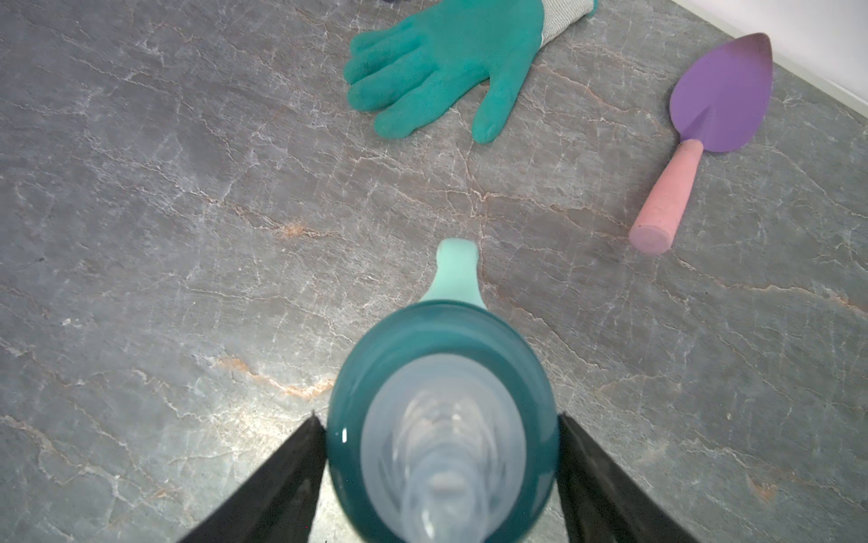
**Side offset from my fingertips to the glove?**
2.2 cm right

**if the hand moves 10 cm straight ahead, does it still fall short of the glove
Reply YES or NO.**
YES

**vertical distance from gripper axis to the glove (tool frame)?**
12.9 cm up

